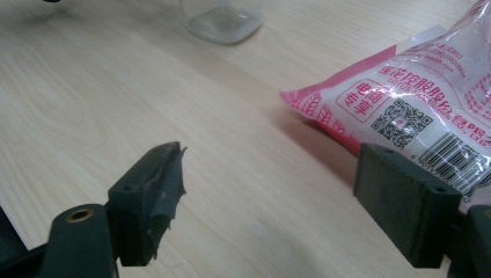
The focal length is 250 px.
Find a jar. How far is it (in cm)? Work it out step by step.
Location: (222, 21)
Endpoints: (184, 22), (262, 22)
Size in the image = 262 - 184 = 78 px
Actual size ≈ 8.4 cm
Distance = focal length * actual size / size in the image = 250 * 8.4 / 78 = 26.9 cm
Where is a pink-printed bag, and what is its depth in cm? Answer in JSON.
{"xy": [407, 103], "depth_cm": 12.5}
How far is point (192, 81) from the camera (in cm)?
21.7
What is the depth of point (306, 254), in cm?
13.8
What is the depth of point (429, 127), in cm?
11.6
